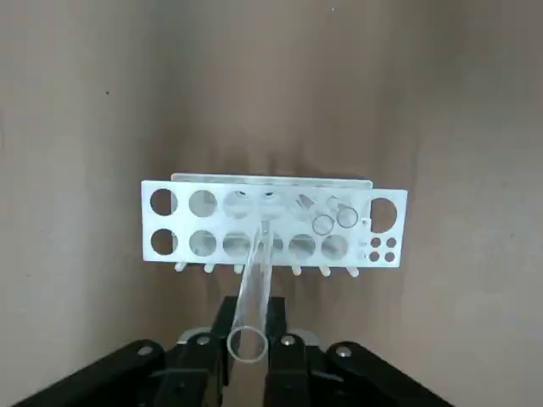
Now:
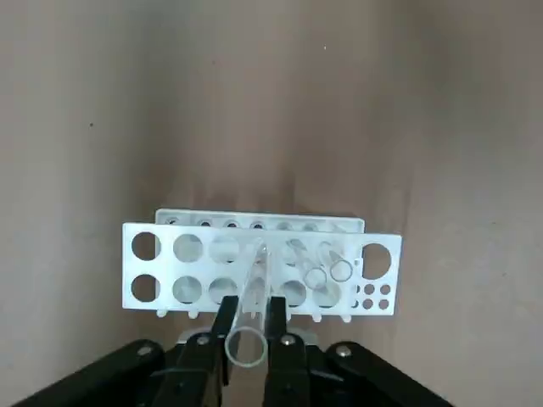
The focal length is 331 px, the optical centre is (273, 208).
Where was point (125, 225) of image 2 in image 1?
[143, 182]
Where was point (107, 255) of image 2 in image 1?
[126, 218]
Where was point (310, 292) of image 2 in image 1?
[319, 242]
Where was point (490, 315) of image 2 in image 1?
[497, 274]
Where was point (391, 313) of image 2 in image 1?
[397, 265]
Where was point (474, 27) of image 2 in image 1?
out of view
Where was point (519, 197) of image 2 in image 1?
[530, 157]
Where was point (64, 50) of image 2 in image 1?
[79, 19]
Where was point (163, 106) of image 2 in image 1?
[175, 72]
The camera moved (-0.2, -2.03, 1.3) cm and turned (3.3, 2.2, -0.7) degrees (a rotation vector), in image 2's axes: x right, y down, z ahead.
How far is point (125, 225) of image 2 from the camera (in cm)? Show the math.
Match in image 1: (143, 182)
Lens distortion: small
Without the rotation = (143, 182) rotated by (-3.3, -2.2, 0.7) degrees = (129, 199)
Parallax in y = 199 − 225 = -26 px
Pixels from centre = 199 − 208 = -9 px
Depth = (focal length × move down − pixels from centre × move ahead) ÷ parallax = (331 × (-2.03) − (-9) × 1.3) ÷ (-26) = (-671.93 − (-11.7)) ÷ (-26) = -660.23 ÷ (-26) = 25.4 cm
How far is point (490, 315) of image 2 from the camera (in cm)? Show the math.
Match in image 1: (497, 274)
Lens distortion: small
Without the rotation = (497, 274) rotated by (-3.3, -2.2, 0.7) degrees = (481, 295)
Parallax in y = 295 − 315 = -20 px
Pixels from centre = 295 − 208 = 87 px
Depth = (focal length × move down − pixels from centre × move ahead) ÷ parallax = (331 × (-2.03) − 87 × 1.3) ÷ (-20) = (-671.93 − 113.1) ÷ (-20) = -785.03 ÷ (-20) = 39.3 cm
